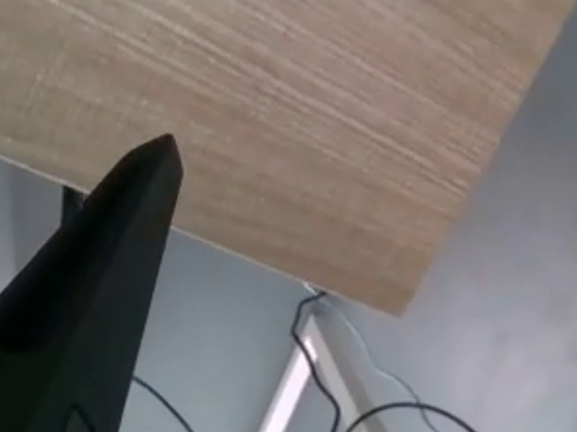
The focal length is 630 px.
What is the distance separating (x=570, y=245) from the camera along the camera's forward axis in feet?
3.501

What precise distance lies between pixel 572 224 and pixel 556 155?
0.133 meters

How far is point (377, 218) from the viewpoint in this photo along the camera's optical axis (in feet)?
0.962

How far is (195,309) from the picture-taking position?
3.410 feet

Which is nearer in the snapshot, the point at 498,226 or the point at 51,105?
the point at 51,105

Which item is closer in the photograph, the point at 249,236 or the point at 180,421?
the point at 249,236

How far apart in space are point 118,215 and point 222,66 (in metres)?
0.166

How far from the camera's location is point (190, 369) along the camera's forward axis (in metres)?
1.064

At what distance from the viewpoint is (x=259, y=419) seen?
43.58 inches

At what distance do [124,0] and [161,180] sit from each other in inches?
5.99

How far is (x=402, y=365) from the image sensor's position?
1.059 meters

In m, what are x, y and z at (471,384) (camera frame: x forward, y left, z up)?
(1.096, -0.327, -0.300)

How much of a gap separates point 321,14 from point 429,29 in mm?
49

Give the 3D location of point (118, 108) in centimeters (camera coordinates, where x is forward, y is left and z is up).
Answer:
(25.8, 6.6, 4.3)

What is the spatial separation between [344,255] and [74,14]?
15.1 cm

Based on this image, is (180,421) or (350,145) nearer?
(350,145)

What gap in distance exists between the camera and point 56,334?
0.084 meters

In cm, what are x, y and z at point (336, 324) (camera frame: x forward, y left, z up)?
(105.7, -8.4, -18.1)

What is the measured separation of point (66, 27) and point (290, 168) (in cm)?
10.3

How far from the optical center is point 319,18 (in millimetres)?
260

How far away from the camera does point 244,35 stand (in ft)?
0.844

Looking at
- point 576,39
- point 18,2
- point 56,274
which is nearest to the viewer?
point 56,274

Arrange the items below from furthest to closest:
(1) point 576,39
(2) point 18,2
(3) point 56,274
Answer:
(1) point 576,39 → (2) point 18,2 → (3) point 56,274
